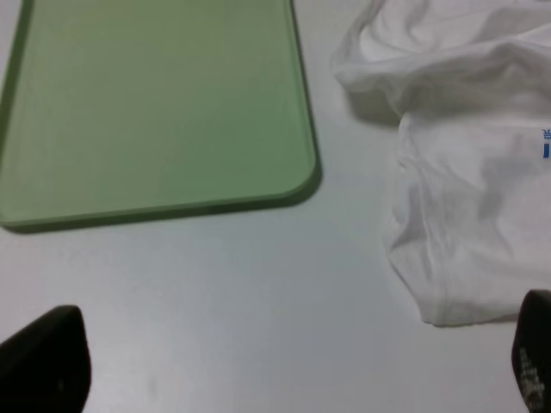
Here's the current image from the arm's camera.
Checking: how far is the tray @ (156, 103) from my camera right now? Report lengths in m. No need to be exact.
0.45 m
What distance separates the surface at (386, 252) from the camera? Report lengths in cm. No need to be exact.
38 cm
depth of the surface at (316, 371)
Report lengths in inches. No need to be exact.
13 in
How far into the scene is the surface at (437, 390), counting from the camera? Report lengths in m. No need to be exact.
0.33 m
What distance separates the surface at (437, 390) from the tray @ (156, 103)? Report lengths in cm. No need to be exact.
32 cm
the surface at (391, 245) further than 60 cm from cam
Nope
